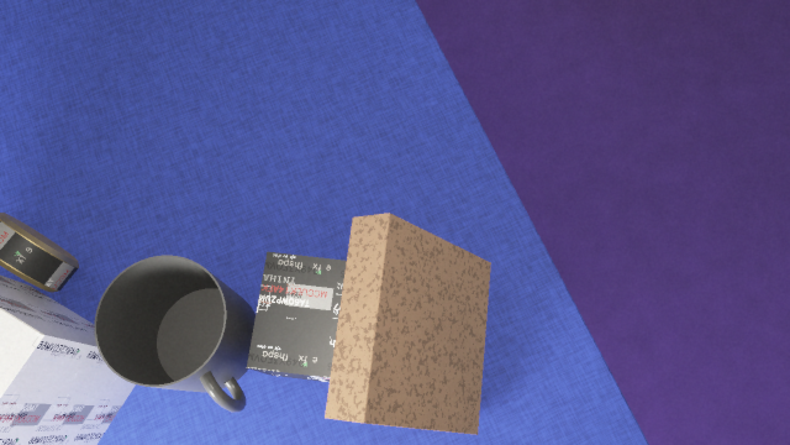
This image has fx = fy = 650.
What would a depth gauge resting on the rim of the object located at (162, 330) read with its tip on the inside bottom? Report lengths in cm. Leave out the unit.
12.8
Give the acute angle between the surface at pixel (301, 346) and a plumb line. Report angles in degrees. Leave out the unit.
90
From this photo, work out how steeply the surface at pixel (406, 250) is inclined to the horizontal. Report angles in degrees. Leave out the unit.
52
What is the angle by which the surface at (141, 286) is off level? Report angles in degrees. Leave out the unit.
90
